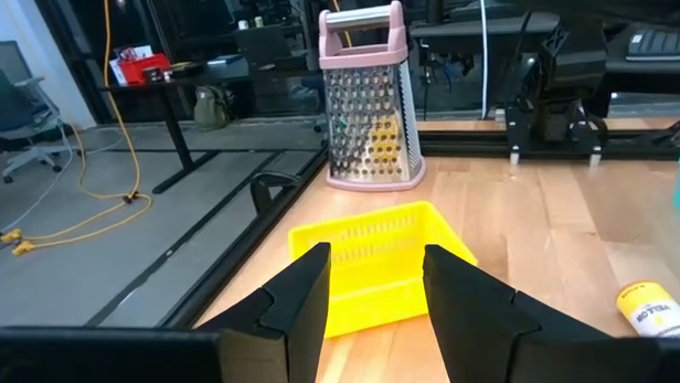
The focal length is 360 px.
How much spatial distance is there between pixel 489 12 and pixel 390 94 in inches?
24.06

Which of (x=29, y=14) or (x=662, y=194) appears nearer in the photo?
(x=662, y=194)

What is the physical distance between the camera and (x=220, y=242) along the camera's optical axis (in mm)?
1902

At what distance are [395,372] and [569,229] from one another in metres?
0.264

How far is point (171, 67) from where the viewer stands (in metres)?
2.263

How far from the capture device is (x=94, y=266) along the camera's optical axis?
187.8 cm

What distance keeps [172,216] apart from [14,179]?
211.4 cm

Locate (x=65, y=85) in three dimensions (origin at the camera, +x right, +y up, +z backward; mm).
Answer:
(-2887, 1116, -3756)

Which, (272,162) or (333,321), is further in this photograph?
(272,162)

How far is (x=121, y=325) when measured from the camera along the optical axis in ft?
4.842

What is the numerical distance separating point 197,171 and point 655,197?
2800mm

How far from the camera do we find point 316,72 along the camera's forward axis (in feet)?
5.879

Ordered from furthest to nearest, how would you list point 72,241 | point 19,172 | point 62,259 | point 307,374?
point 19,172 → point 72,241 → point 62,259 → point 307,374

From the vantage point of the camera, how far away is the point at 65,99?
147.69 inches

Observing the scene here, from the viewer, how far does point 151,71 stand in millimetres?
2178

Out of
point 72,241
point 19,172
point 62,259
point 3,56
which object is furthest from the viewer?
point 19,172

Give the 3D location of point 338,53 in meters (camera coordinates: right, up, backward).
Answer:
(-0.002, 0.188, -0.488)

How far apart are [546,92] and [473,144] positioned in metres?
0.132

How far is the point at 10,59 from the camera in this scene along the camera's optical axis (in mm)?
3078

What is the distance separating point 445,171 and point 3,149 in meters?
4.294

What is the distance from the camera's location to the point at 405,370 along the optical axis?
278 millimetres

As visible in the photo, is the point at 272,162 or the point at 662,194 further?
the point at 272,162

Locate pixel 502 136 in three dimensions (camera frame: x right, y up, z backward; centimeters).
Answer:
(27.3, 9.2, -59.6)
